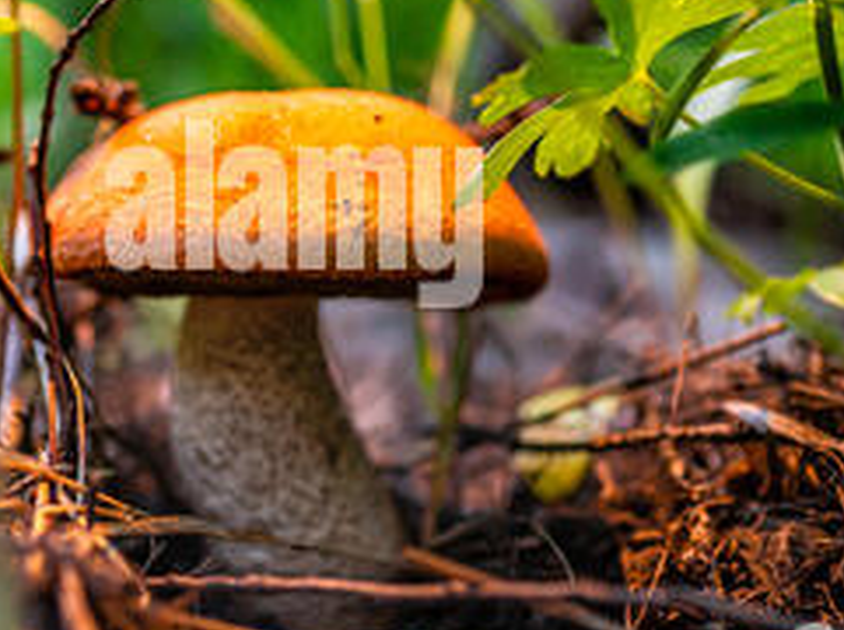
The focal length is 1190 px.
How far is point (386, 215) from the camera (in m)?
0.20
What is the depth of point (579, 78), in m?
0.17
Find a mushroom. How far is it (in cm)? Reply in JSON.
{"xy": [267, 281], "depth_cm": 21.1}
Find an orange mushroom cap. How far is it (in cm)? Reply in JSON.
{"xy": [295, 204], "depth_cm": 19.8}
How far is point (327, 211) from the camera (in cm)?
19.7
